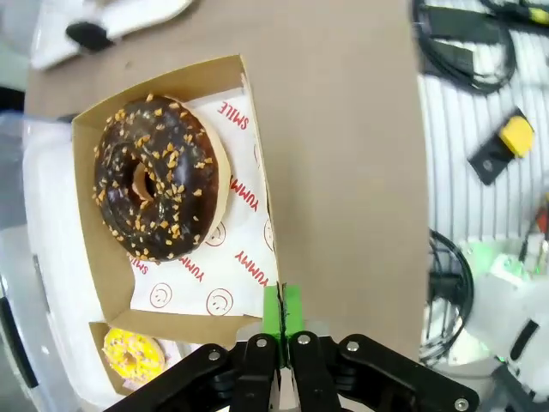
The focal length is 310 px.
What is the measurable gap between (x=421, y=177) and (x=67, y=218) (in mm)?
469

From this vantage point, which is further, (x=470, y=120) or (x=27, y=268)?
(x=470, y=120)

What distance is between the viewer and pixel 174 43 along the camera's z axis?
0.34m

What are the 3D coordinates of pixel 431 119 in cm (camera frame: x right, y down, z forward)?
(25.3, -14.5, 43.9)

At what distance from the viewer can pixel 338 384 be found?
0.10m

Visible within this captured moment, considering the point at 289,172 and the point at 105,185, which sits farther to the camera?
the point at 289,172

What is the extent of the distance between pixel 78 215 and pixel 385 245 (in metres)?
0.40

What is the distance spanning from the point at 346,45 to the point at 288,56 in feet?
0.22

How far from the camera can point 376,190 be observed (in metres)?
0.32

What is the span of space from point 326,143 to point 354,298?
0.582ft

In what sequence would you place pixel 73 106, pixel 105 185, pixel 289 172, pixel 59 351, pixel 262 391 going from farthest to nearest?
pixel 59 351
pixel 73 106
pixel 289 172
pixel 105 185
pixel 262 391

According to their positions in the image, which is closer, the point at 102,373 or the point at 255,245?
the point at 255,245

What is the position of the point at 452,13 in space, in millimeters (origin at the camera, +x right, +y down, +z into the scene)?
(311, -342, 396)

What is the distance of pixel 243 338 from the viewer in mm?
109

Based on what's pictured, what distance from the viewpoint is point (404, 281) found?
32.9 cm

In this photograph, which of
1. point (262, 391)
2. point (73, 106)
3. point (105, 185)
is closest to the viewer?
point (262, 391)

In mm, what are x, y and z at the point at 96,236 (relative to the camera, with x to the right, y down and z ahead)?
(-113, 17, 175)

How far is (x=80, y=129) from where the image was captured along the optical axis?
0.16m

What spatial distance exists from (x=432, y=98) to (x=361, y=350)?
0.47 m

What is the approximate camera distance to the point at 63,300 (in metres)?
0.40

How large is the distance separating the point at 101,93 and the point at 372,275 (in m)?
0.42

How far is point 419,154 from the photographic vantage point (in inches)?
12.28

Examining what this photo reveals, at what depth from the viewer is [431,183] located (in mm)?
450
